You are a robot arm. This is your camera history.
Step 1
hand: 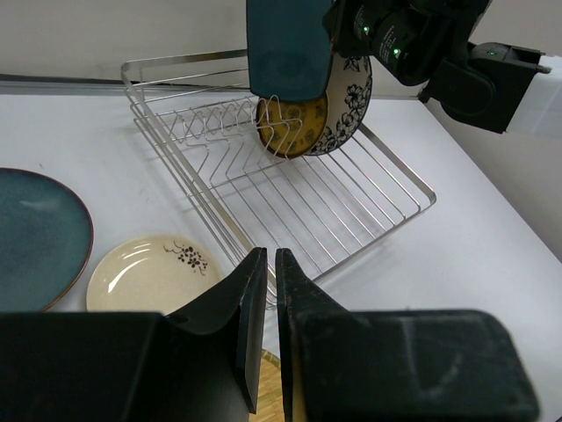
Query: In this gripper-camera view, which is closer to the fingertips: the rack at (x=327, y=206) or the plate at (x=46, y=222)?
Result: the plate
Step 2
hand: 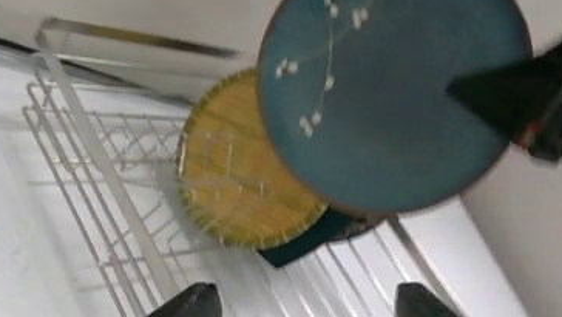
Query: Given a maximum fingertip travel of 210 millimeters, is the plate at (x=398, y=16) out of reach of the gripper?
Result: yes
